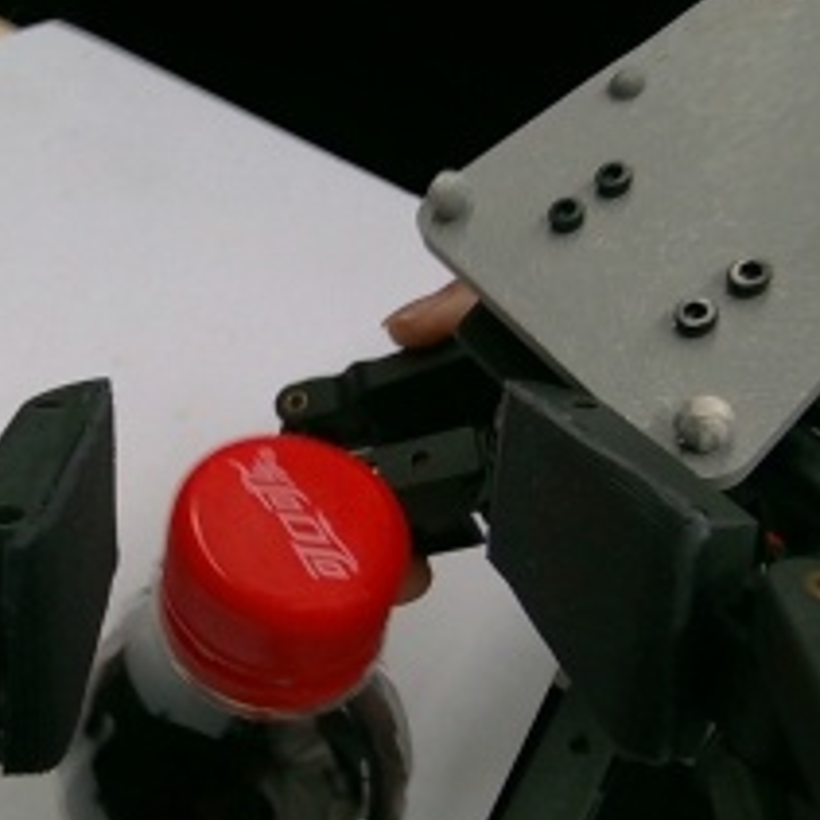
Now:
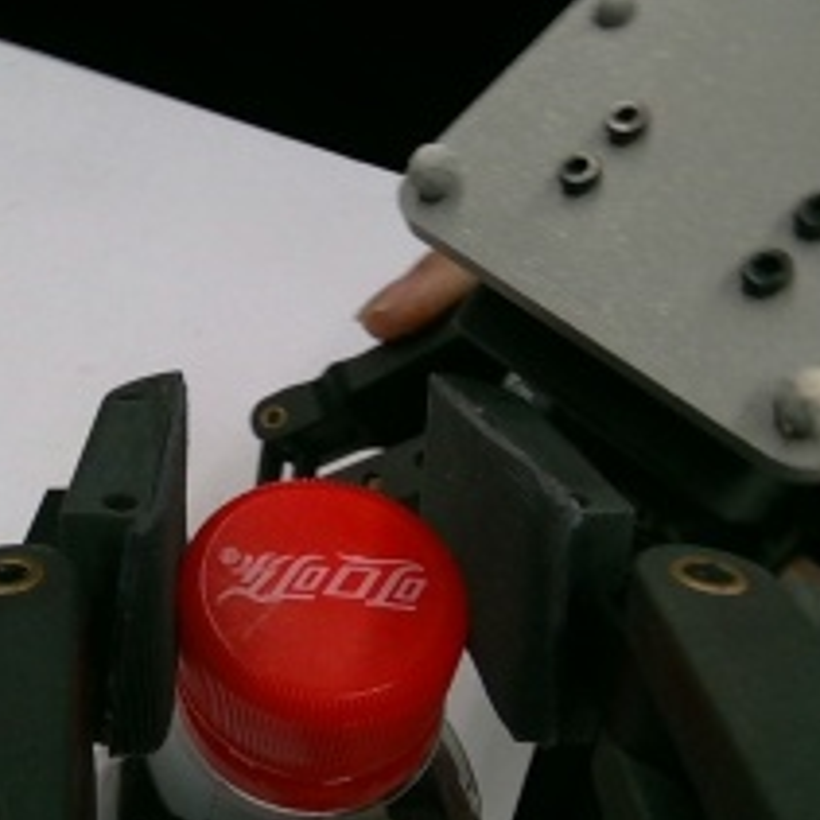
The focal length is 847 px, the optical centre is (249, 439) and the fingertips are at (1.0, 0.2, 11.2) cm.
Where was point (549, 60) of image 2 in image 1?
[566, 117]
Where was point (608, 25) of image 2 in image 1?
[618, 96]
